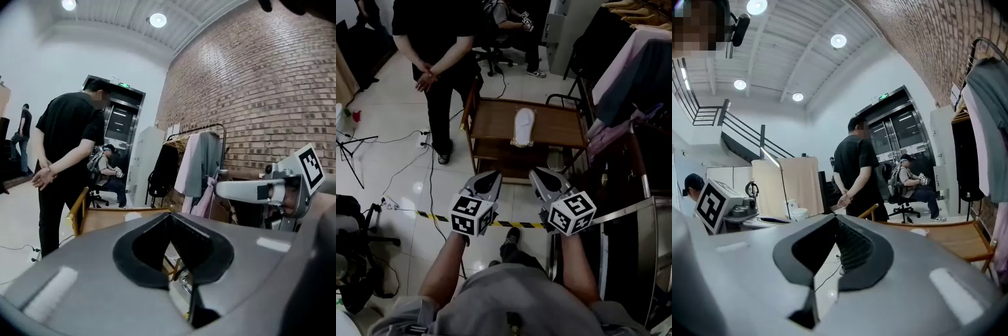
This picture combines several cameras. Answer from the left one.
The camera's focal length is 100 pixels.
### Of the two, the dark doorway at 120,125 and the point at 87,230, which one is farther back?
The dark doorway at 120,125.

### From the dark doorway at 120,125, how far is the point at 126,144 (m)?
Roughly 0.62 m.

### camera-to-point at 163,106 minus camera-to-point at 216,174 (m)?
Roughly 1.88 m.

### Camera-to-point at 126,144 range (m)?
Roughly 2.88 m.

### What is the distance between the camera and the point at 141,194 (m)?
Roughly 2.12 m.

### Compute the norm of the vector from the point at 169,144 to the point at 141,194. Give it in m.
Roughly 1.36 m.

